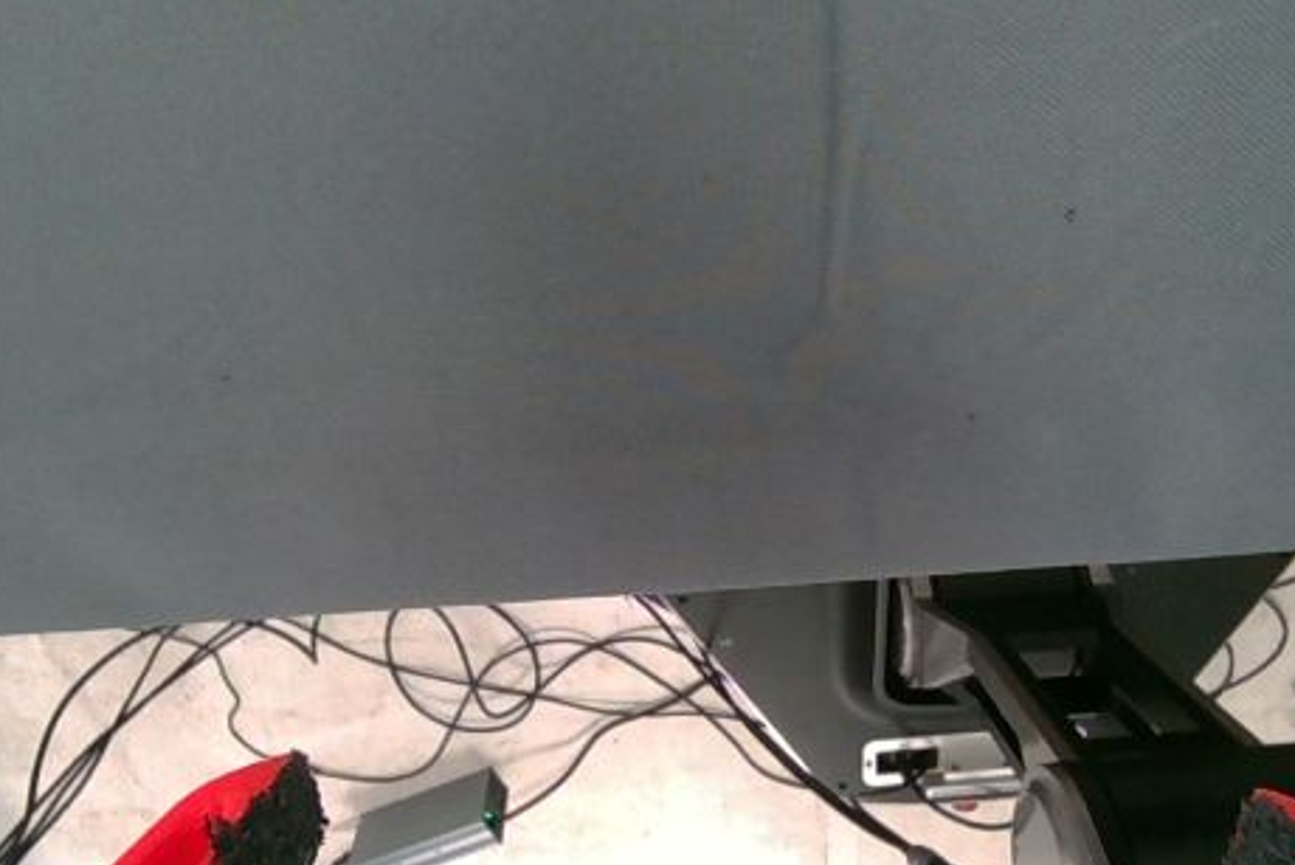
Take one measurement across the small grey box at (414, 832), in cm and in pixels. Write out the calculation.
Physical size ≈ 22.0 cm
Edge pixels: (350, 856), (506, 800)
Apparent size = √((506 − 350)² + (856 − 800)²) = 166 px
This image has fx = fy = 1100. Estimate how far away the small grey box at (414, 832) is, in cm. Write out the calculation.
Distance = focal length × physical size ÷ apparent size = 1100 × 22.0 ÷ 166 = 145.8 cm
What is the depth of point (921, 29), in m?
0.20
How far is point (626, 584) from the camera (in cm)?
25.6
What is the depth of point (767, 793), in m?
1.47
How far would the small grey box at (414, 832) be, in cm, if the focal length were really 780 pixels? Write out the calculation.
Distance = focal length × physical size ÷ apparent size = 780 × 22.0 ÷ 166 = 103.4 cm
